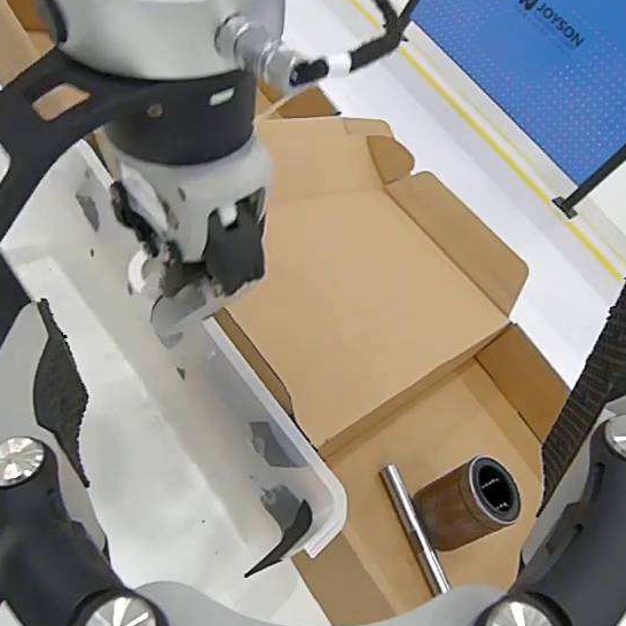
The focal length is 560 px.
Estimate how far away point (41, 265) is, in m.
0.406
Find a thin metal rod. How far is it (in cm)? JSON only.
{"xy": [392, 479], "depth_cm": 43.1}
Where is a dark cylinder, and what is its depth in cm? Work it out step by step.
Position in the image: (478, 500)
Edges: (422, 523), (514, 481)
Apparent size = sqrt((514 - 422)^2 + (523 - 481)^2) = 101 px
Real size ≈ 7.5 cm
Depth = focal length * real size / apparent size = 560 * 7.5 / 101 = 41.6 cm
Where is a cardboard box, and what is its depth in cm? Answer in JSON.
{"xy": [376, 328], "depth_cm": 45.7}
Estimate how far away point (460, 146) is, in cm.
255.8
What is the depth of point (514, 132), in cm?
288.4
